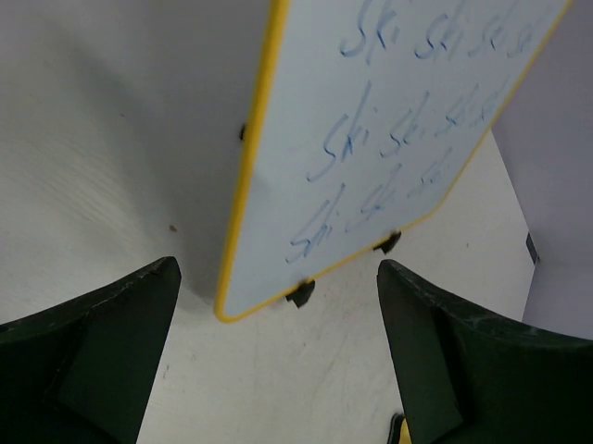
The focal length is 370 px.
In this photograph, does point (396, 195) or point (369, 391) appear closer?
point (396, 195)

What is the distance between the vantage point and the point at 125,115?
24.6 centimetres

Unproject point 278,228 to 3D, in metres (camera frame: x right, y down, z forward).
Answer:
(-0.007, 0.002, 0.239)

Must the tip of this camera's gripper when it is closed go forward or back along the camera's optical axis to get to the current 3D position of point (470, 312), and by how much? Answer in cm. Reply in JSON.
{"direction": "back", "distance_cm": 6.0}

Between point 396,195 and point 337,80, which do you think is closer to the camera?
point 337,80

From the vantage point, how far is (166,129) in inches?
10.43

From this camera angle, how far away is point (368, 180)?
28.2 cm

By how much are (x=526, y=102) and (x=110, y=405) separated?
2.358ft

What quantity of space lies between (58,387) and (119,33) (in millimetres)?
240

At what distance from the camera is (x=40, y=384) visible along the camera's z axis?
7.0 cm

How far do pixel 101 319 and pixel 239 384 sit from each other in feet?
0.85

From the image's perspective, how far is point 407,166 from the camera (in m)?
0.32

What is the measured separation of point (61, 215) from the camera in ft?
0.73

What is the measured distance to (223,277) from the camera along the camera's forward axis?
23.6 centimetres

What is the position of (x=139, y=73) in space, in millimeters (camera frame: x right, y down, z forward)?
(-104, -105, 250)

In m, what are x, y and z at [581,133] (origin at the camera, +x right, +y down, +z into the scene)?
(0.489, -0.154, 0.602)

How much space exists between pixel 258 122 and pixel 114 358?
0.11 metres

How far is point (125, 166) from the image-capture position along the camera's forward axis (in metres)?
0.25

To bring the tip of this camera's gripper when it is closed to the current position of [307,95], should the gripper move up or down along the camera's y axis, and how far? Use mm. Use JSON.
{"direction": "up", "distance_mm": 80}

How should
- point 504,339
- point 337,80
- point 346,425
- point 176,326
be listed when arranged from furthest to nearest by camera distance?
point 346,425 → point 176,326 → point 337,80 → point 504,339

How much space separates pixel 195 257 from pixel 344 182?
0.423 ft

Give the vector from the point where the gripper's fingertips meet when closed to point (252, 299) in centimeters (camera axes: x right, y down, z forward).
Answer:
(-2.3, 4.0, 12.8)

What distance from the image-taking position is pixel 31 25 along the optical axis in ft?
0.69

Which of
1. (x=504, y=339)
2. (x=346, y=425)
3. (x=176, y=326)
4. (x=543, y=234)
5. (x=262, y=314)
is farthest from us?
(x=543, y=234)

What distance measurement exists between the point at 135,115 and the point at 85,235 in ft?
0.29

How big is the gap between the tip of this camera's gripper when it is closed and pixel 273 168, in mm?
66

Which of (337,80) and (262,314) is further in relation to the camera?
(262,314)
